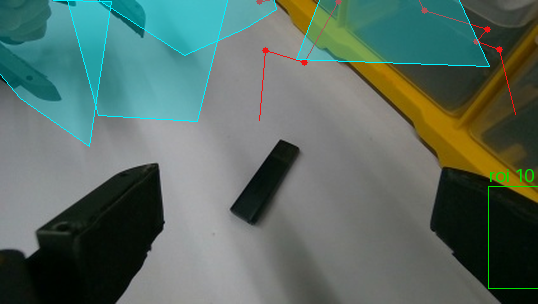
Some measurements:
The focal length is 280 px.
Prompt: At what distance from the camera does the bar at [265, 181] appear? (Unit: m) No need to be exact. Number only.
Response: 0.18

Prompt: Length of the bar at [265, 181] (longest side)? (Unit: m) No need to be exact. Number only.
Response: 0.06

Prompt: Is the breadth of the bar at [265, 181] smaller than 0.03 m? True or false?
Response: true

